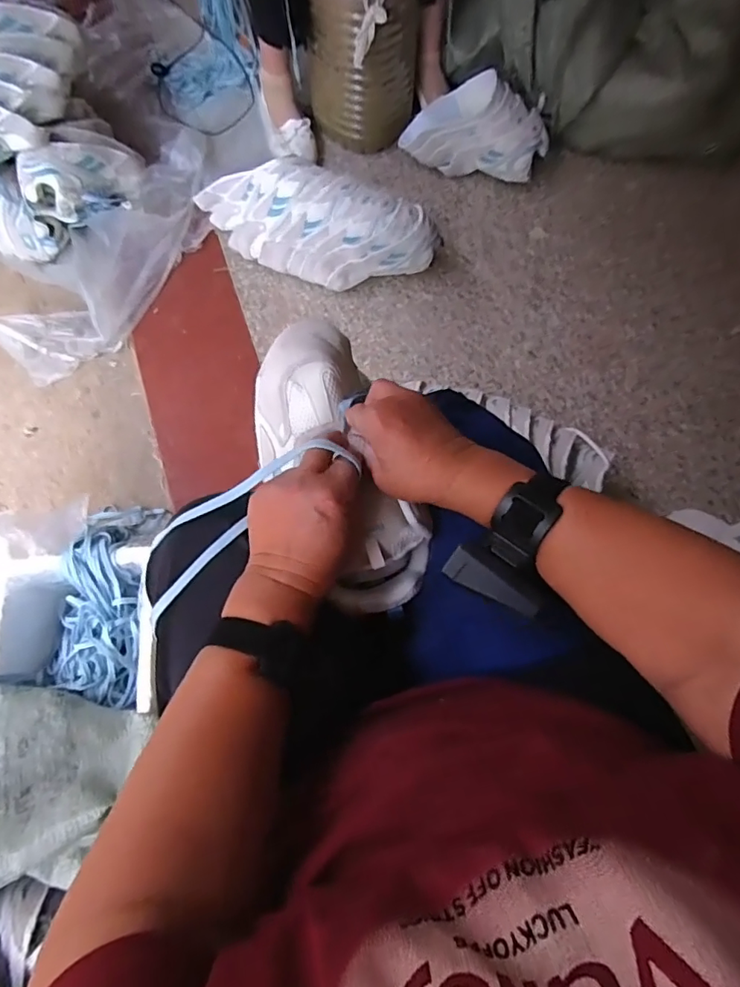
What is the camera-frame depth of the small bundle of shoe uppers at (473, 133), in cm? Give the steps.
Edges: (436, 99), (525, 183)
Physical span across the view ≈ 25.2 cm
Span in the image = √((525 - 436)² + (183 - 99)²) = 122 px
Focal length ≈ 520 px
Depth = focal length × physical span / span in the image = 520 × 25.2 / 122 = 107.4 cm
